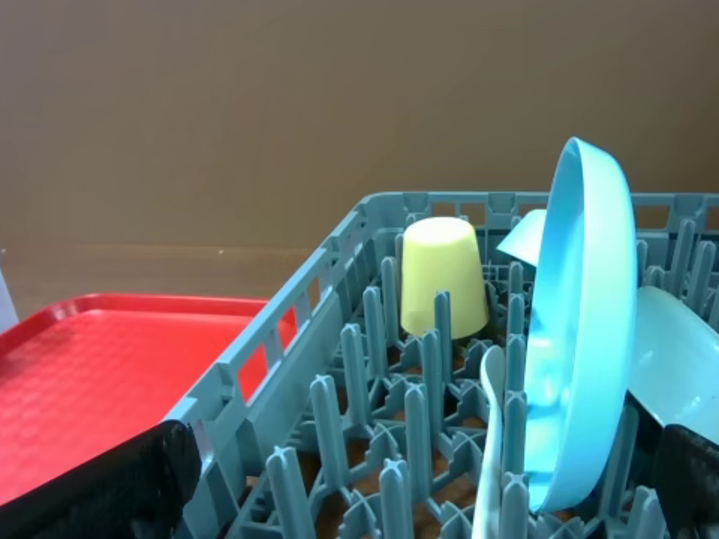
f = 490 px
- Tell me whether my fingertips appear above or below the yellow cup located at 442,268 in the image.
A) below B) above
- A)
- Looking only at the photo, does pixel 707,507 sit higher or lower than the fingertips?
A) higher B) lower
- B)
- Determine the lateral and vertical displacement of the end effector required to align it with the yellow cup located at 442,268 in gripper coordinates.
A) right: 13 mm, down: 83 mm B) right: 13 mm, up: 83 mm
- A)
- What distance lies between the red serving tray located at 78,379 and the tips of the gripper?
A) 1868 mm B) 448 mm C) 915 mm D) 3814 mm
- B)
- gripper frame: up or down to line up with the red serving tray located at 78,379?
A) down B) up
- A)
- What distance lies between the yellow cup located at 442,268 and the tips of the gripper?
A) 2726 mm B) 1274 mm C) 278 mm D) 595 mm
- C)
